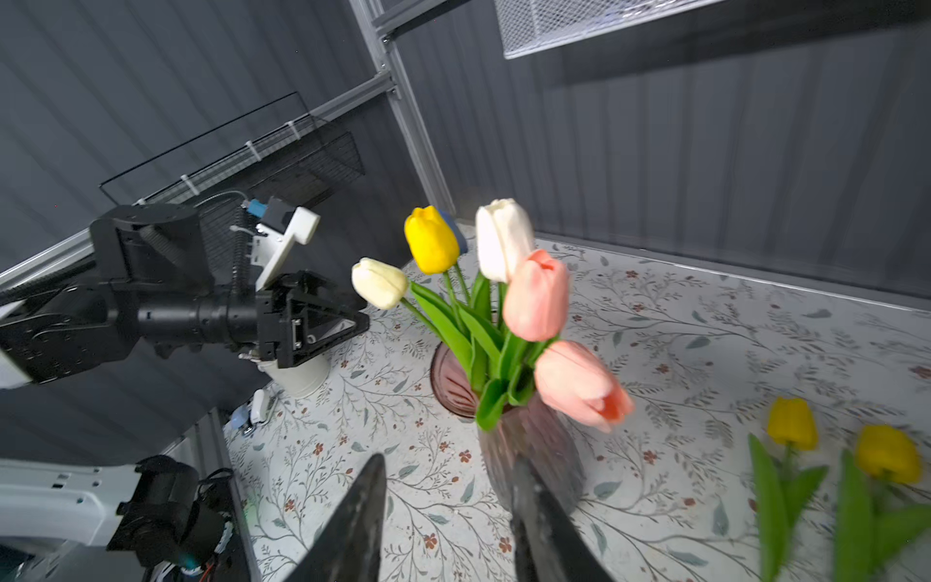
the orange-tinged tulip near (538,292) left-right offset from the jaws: Right by 0.04 meters.
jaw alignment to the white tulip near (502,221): Right by 0.03 meters / up by 0.04 meters.
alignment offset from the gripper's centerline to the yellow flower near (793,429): Right by 0.32 meters / down by 0.16 meters.
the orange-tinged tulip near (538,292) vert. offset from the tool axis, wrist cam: Up by 0.01 meters.
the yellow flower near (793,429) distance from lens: 0.30 meters.
